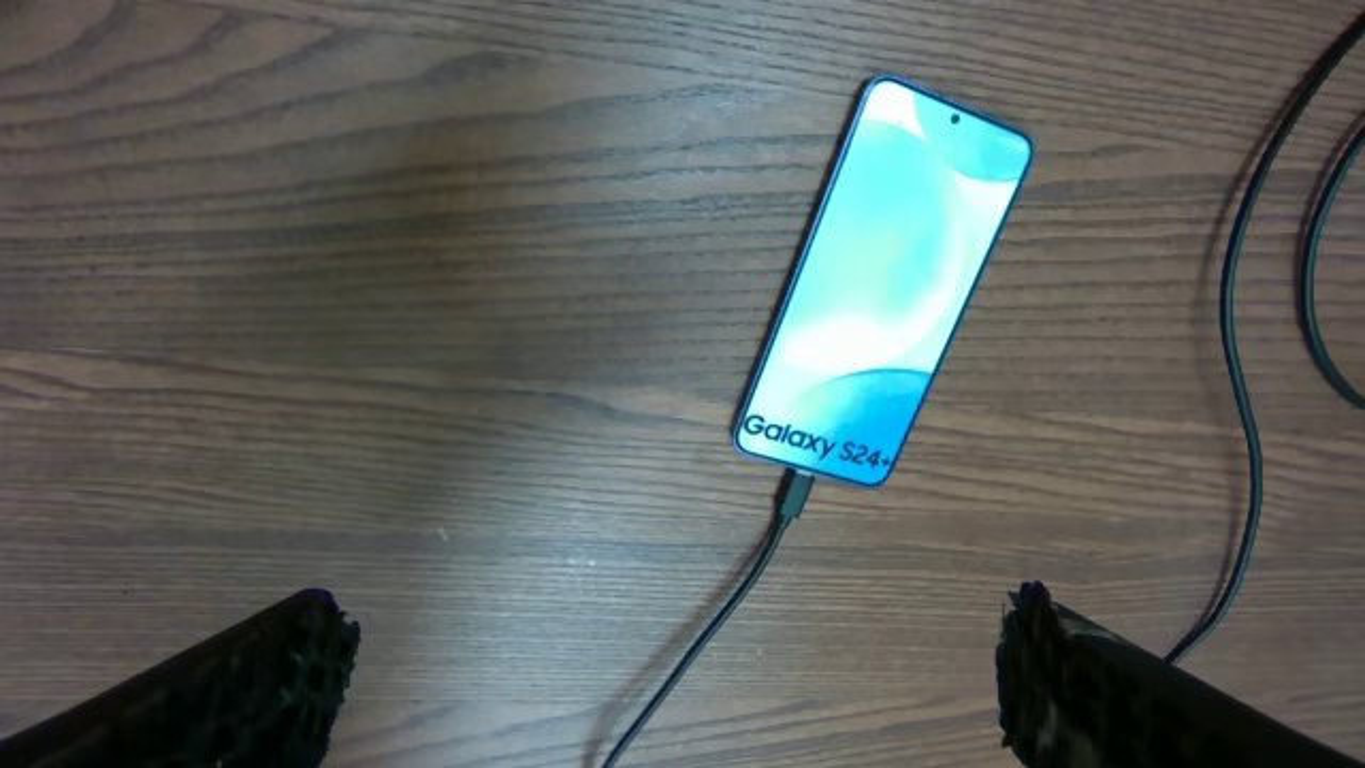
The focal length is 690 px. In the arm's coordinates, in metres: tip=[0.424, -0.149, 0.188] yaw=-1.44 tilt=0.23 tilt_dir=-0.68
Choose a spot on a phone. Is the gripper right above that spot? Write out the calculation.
Phone: at (886, 278)
Going straight down, the gripper lands at: (603, 325)
Offset right in the image ≈ 0.115 m
Offset up in the image ≈ 0.018 m
Image right, in the arm's axes = (cos(yaw), sin(yaw)) = (cos(-1.44), sin(-1.44)) = (0.130, -0.991)
Image up, in the arm's axes = (-sin(yaw), cos(yaw)) = (0.991, 0.130)
Move = offset right × image right + offset up × image up = 0.115 × (0.130, -0.991) + 0.018 × (0.991, 0.130) = (0.033, -0.112) m
Target = tip + move = (0.424, -0.149) + (0.033, -0.112) = (0.457, -0.261) m
Length of the move = √(0.033² + (-0.112)²) = 0.117 m
Lined up (within 0.02 m)? 0.117 ≥ 0.02, so no
